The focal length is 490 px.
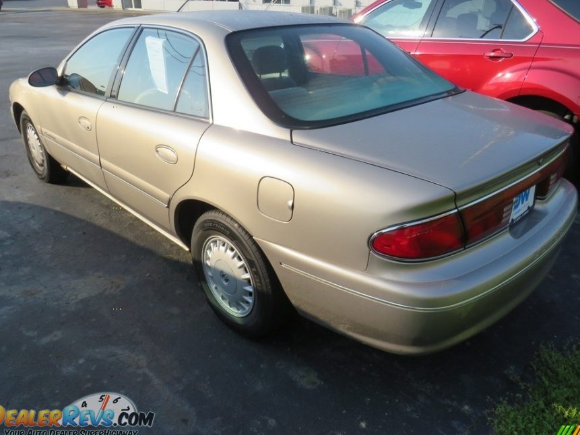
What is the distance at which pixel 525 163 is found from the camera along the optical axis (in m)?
2.12

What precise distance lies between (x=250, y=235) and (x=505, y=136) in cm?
130

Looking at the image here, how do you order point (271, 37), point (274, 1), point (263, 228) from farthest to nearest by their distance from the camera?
point (274, 1)
point (271, 37)
point (263, 228)

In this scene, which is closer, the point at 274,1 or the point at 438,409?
the point at 438,409

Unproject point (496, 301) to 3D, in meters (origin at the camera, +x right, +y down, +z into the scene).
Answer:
(0.88, 0.36, 2.07)

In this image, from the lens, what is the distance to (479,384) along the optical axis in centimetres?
242

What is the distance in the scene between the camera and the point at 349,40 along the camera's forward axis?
3119 millimetres

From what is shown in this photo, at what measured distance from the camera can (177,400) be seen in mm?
2368

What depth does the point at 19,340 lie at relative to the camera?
275cm

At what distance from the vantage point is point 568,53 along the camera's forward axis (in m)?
3.99

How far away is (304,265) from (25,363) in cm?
161

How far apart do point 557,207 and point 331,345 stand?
1.39 m

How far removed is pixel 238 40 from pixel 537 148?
162 cm

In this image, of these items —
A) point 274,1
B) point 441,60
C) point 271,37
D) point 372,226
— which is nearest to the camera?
point 372,226

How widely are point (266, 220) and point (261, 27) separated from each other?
4.14 feet

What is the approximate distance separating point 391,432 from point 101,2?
140 ft

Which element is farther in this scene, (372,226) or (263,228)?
(263,228)

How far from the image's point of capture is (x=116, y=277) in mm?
3353

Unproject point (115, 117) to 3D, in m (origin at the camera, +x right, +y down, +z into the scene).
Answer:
(-1.12, -0.65, 3.18)

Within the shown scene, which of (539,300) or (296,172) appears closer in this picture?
(296,172)

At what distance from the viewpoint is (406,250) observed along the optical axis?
1.88 m

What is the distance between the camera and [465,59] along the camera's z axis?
181 inches

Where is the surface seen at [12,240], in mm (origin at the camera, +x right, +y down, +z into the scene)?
(-2129, 178, 3810)
